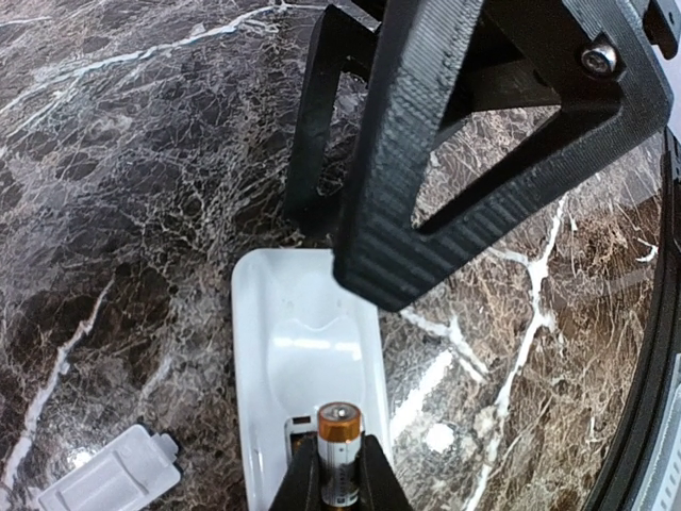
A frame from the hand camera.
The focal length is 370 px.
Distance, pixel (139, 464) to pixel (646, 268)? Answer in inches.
around 13 inches

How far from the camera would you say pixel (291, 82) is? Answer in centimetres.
around 17 centimetres

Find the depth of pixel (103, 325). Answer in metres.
around 0.11 metres

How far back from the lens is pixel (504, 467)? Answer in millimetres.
around 131 millimetres

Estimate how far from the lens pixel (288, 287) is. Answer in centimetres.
around 11 centimetres

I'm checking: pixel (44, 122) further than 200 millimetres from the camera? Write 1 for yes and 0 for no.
0

